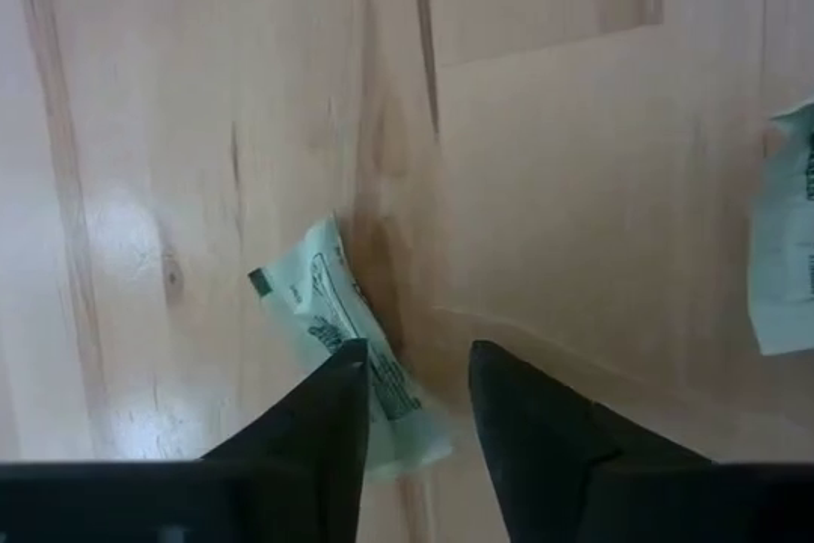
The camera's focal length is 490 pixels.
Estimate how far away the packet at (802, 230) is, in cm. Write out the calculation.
True span ≈ 4.0 cm
Edges: (802, 103), (802, 349)
Span in pixels = 349 - 103 = 246 px
Depth = focal length * true span / span in pixels = 490 * 4.0 / 246 = 8.0 cm
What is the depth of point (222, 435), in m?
0.143
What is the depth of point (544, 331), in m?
0.102
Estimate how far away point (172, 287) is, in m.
0.144
